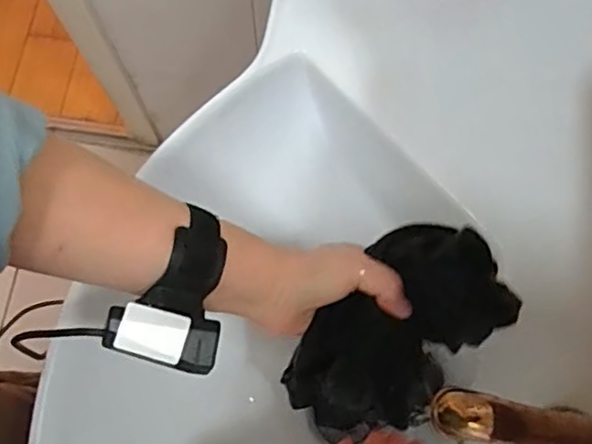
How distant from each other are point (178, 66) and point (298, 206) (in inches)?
20.61

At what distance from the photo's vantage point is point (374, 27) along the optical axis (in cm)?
59.8

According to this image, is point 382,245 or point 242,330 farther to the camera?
point 242,330

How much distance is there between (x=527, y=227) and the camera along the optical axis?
0.614 meters

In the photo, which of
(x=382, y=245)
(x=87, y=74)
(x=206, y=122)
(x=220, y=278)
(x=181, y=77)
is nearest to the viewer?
(x=220, y=278)

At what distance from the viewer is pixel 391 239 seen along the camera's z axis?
436mm

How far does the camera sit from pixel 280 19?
22.71 inches

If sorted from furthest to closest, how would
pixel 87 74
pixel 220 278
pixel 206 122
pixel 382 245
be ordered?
pixel 87 74 > pixel 206 122 > pixel 382 245 > pixel 220 278

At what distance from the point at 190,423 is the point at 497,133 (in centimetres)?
41.3

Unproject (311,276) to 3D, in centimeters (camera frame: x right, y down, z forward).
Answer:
(1.1, 3.7, 41.4)

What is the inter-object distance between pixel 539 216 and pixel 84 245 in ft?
1.476

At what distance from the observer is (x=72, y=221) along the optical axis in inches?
13.38

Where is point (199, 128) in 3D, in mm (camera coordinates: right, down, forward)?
(-90, -86, 567)

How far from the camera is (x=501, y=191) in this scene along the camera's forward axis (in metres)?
0.615

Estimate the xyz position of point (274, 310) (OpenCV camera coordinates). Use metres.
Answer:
(-0.015, 0.061, 0.424)

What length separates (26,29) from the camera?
145.5cm

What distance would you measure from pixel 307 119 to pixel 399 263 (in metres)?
0.225

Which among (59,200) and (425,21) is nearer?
(59,200)

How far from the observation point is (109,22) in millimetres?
962

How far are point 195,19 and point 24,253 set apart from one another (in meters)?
0.646

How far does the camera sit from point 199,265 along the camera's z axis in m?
0.386

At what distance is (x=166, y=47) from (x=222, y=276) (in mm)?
684

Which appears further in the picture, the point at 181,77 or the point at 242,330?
the point at 181,77
